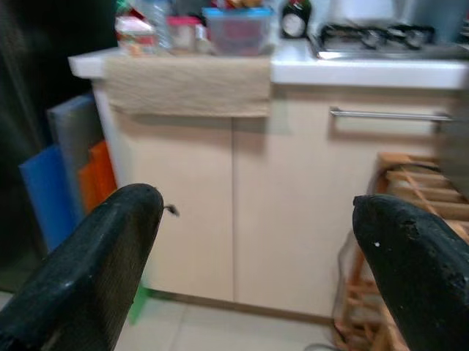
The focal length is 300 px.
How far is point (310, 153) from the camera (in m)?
0.61
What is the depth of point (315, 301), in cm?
81.1
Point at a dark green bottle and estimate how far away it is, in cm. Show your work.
Position in the image: (297, 10)
Endpoints: (281, 19), (309, 19)
Apparent size = 309 - 281 = 28 px
Actual size: about 8.5 cm
Depth = focal length * actual size / apparent size = 300 * 8.5 / 28 = 91.1 cm
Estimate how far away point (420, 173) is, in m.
0.52
